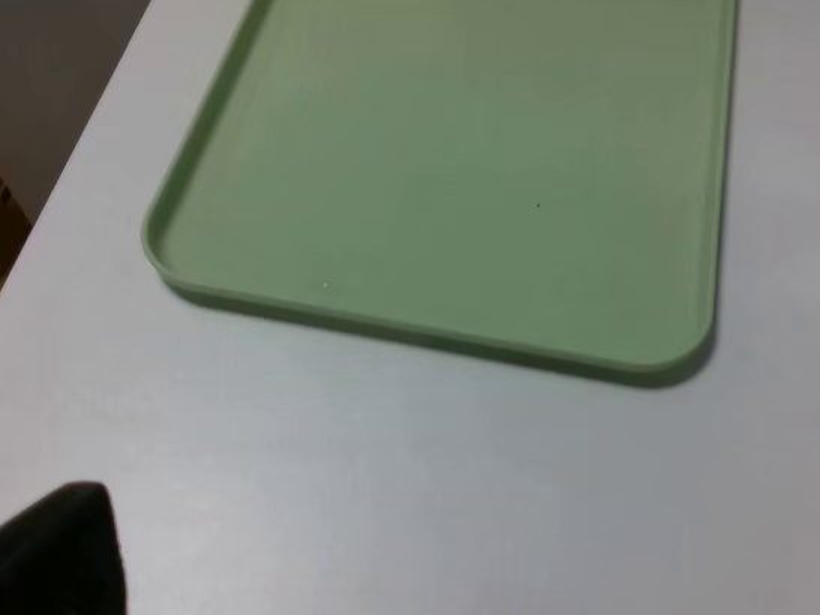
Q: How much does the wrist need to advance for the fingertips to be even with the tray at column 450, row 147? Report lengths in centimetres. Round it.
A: 34
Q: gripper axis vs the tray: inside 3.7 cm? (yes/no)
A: Yes
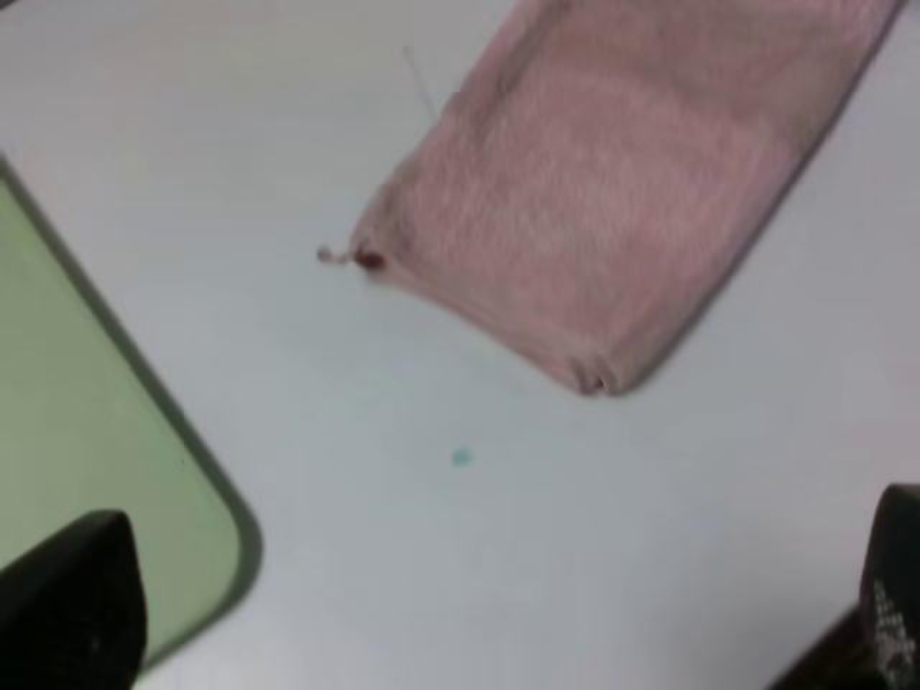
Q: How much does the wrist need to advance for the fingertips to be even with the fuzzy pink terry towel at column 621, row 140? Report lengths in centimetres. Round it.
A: 33
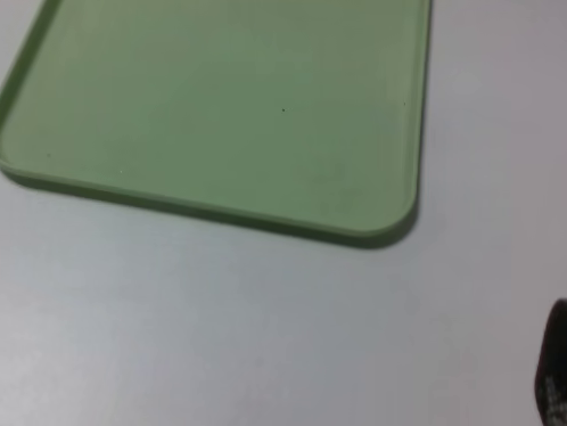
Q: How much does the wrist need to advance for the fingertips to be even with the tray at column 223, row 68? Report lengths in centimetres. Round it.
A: 34
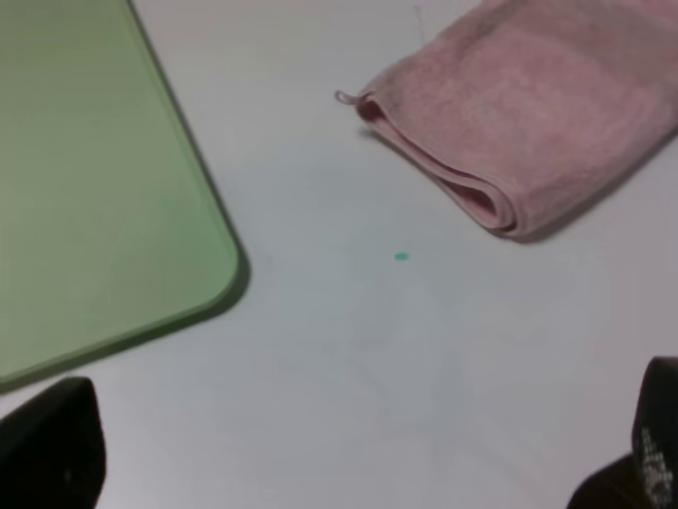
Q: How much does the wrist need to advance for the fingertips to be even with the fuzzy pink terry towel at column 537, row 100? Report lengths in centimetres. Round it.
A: 35
